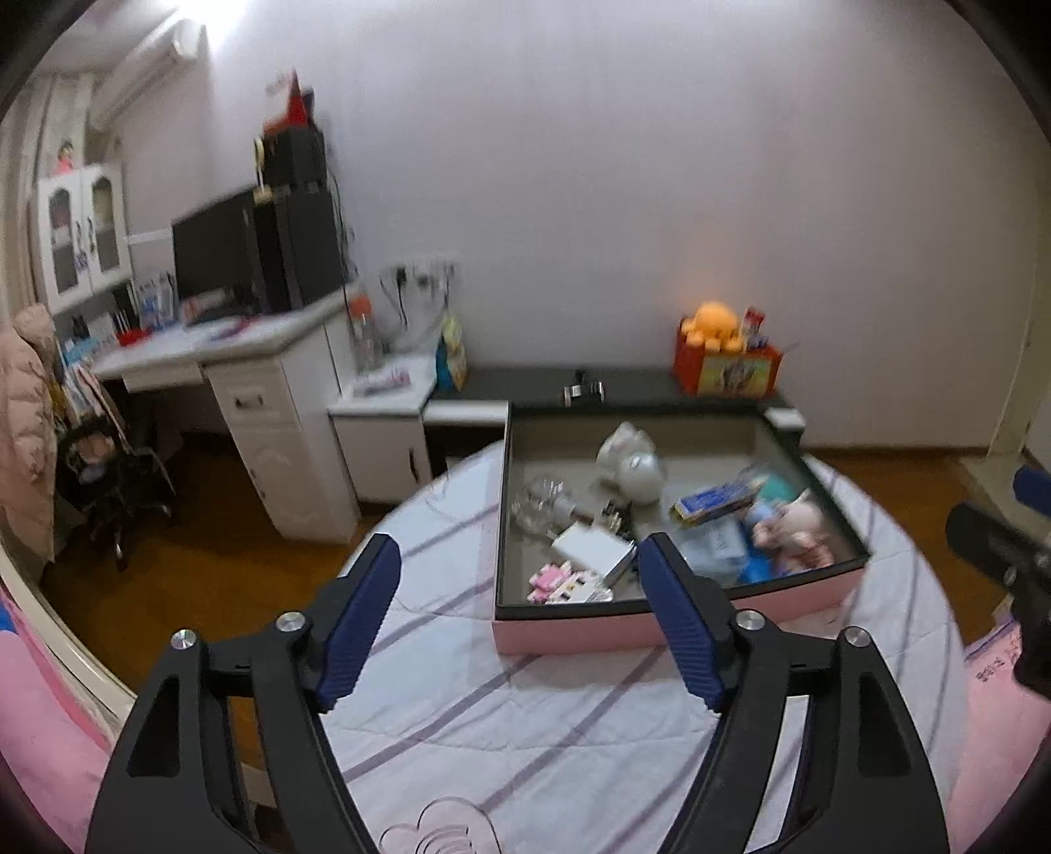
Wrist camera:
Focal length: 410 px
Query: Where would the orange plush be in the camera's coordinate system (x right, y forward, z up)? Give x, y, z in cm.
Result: (60.5, 108.5, 32.9)
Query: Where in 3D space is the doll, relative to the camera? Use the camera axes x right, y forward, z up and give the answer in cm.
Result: (20.8, 23.8, -7.6)
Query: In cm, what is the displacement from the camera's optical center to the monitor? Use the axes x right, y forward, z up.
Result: (-109.2, 108.9, 61.9)
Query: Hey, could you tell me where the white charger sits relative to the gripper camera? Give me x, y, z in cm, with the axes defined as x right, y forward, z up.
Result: (5.6, 28.5, -8.4)
